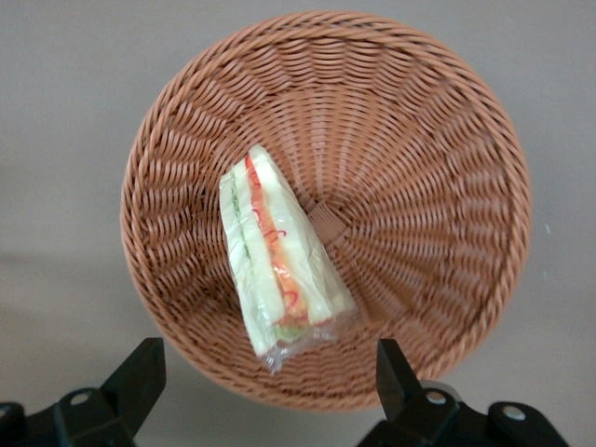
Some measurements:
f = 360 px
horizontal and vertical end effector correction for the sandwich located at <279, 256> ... Right by 0.000 metres, up by 0.028 metres.
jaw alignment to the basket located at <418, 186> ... Right by 0.107 metres, up by 0.064 metres.
